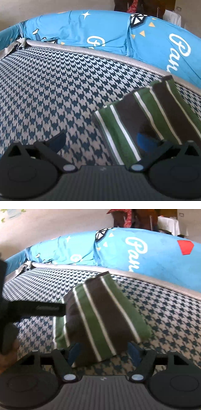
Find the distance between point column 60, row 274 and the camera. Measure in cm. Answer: 49.6cm
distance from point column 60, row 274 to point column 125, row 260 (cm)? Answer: 29.4cm
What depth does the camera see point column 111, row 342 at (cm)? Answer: 19.9cm
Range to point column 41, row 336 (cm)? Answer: 25.6cm
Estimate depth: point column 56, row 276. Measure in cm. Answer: 49.8cm
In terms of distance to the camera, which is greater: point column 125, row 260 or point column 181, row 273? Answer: point column 125, row 260
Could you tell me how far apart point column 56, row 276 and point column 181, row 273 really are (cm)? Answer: 51.2cm
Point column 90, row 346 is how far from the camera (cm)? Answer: 20.5cm
